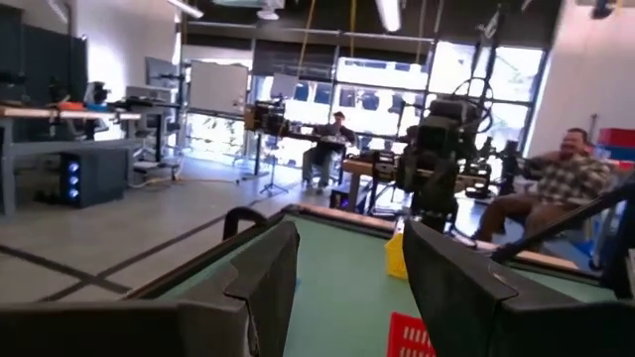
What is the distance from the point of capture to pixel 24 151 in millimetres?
2384

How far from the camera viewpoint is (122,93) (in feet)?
12.154

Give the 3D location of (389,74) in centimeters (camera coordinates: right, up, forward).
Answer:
(85.8, 133.2, 400.5)

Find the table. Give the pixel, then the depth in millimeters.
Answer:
(342, 258), 662 millimeters

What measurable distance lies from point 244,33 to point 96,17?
1723 mm

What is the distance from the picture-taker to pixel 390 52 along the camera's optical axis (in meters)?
3.962

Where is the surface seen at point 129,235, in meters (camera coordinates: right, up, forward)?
(-1.454, -0.411, 2.423)

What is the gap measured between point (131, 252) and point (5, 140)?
1.225 metres

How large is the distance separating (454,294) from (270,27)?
4.781 m

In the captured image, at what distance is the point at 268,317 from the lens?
71 millimetres

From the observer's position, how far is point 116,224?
8.504 ft

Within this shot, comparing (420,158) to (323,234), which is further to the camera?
(323,234)

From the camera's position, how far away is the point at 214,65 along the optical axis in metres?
4.318

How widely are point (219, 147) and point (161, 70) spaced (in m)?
1.284

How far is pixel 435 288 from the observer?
82 mm

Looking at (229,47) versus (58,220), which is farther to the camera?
(229,47)

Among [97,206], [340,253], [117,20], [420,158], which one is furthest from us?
[117,20]

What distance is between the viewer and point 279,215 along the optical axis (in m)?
0.829
